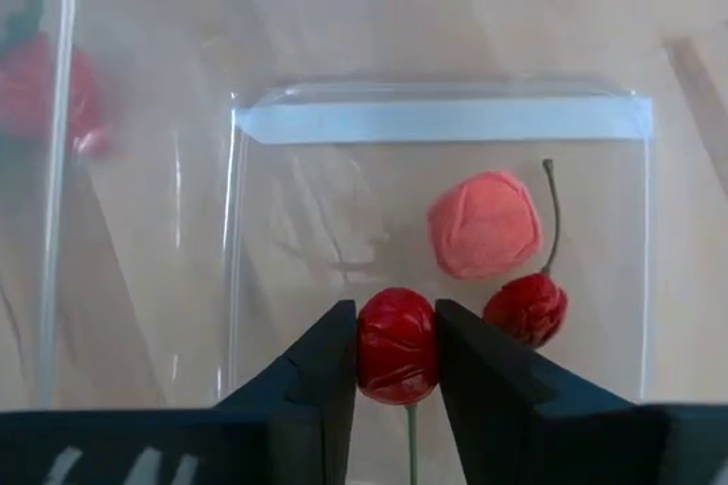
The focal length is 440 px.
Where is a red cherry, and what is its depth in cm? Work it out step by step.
Pixel: (397, 350)
Opposite edges: (398, 288), (398, 404)
Size in the image = 404 − 288 = 116 px
Physical size ≈ 2.5 cm
Distance = focal length × physical size ÷ size in the image = 440 × 2.5 ÷ 116 = 9.5 cm
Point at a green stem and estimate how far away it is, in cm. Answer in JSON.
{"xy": [546, 162], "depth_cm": 12.2}
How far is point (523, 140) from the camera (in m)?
0.123
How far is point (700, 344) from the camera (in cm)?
11.7
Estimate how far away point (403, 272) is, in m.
0.126
